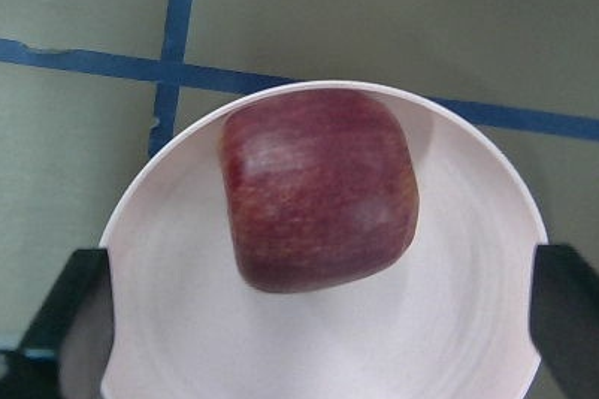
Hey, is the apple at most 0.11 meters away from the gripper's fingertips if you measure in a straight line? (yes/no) yes
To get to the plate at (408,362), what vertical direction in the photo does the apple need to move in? down
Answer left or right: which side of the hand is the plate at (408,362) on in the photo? right
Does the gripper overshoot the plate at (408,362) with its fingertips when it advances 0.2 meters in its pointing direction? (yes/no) yes
